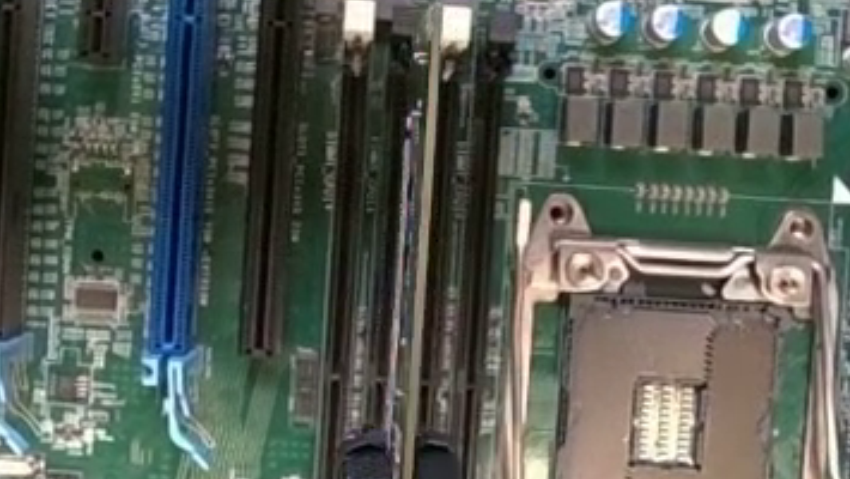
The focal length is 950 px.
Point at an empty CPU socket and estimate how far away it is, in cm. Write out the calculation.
Location: (681, 386)
Endpoints: (565, 413), (770, 431)
Span in pixels = sqrt((770 - 565)^2 + (431 - 413)^2) = 206 px
Actual span ≈ 4.8 cm
Depth = focal length * actual span / span in pixels = 950 * 4.8 / 206 = 22.1 cm
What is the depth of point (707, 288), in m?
0.216
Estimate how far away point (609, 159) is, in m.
0.217
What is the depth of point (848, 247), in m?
0.217
